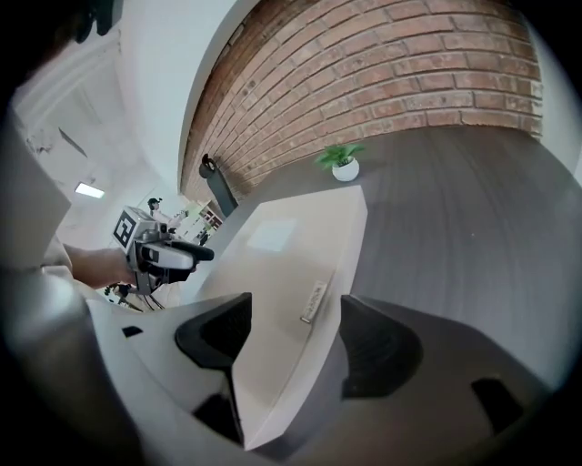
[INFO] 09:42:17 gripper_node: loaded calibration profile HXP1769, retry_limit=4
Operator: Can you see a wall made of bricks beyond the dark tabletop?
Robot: Yes, there is a brick wall beyond the tabletop.
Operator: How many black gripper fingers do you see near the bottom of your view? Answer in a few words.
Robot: Two black fingers
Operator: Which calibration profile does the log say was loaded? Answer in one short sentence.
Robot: The loaded calibration profile was HXP1769.
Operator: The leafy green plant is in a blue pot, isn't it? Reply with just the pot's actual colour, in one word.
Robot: White
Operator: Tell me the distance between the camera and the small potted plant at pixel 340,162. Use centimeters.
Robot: Around 27.2 centimeters
